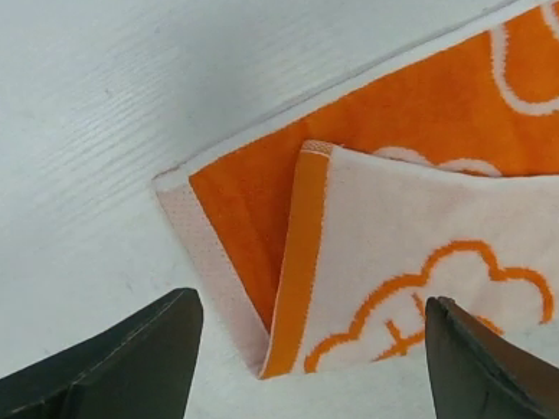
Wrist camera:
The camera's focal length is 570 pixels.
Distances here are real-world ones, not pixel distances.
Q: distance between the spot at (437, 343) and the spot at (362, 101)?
162 mm
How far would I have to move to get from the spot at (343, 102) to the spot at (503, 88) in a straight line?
80 mm
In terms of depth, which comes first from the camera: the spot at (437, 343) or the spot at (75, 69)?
the spot at (437, 343)
